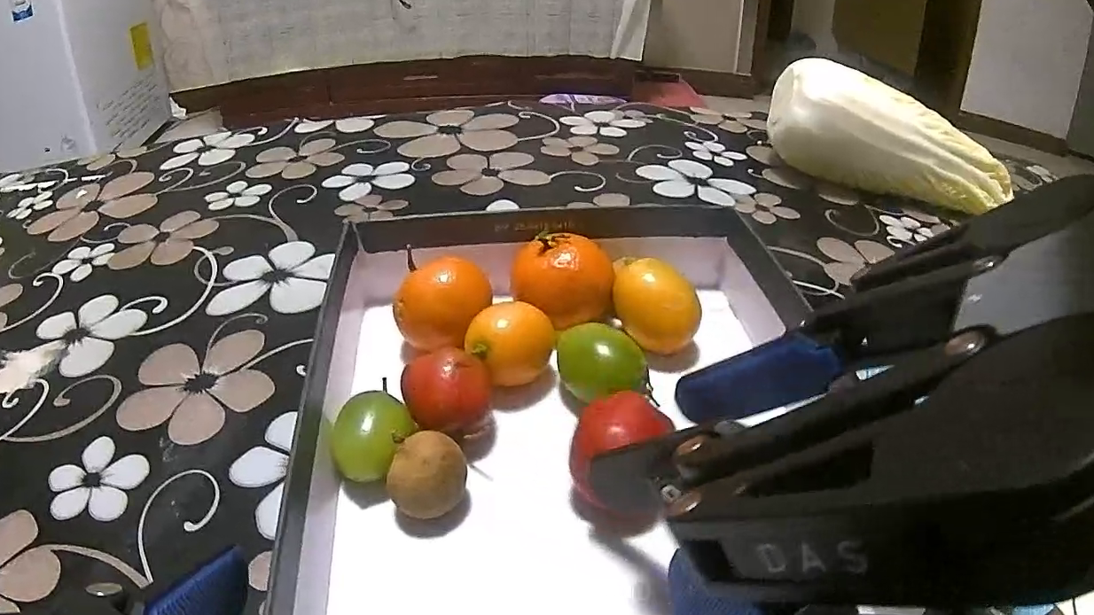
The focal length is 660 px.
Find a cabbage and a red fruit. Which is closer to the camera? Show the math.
Cabbage: pixel (838, 125), depth ≈ 35.6 cm
Red fruit: pixel (443, 385), depth ≈ 21.5 cm
Compare the depths: 21.5 < 35.6
Closer to the camera: red fruit
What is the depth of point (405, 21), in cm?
150.8
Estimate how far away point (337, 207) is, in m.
0.380
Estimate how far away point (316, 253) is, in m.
0.341
